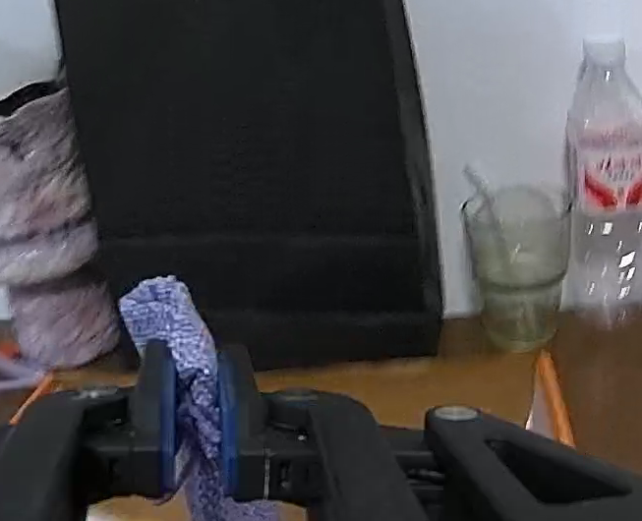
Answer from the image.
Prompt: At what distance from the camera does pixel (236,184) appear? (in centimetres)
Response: 51.3

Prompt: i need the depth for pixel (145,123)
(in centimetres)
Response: 51.1

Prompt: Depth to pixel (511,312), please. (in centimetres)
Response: 55.6

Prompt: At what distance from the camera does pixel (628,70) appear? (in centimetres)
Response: 51.3

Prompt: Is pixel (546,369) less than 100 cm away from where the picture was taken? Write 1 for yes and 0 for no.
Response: 1

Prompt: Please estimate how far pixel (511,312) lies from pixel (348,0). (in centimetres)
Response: 26.9

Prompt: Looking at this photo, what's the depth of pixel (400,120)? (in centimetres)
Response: 45.0

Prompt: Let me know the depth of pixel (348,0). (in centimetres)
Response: 43.0

